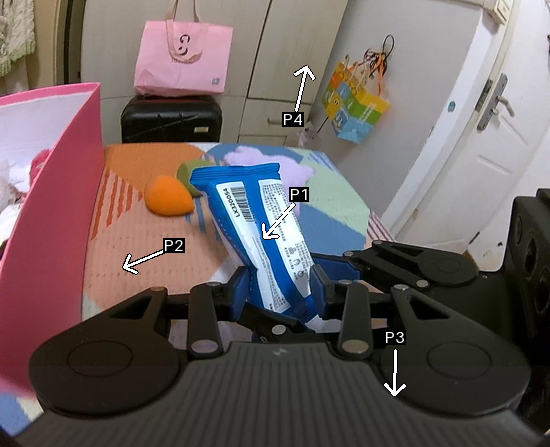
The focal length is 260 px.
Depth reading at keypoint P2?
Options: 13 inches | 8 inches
8 inches
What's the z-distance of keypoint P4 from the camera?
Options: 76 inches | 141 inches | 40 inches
40 inches
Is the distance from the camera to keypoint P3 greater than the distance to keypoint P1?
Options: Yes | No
No
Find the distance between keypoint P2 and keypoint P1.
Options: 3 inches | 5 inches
5 inches
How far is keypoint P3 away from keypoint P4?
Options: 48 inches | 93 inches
48 inches
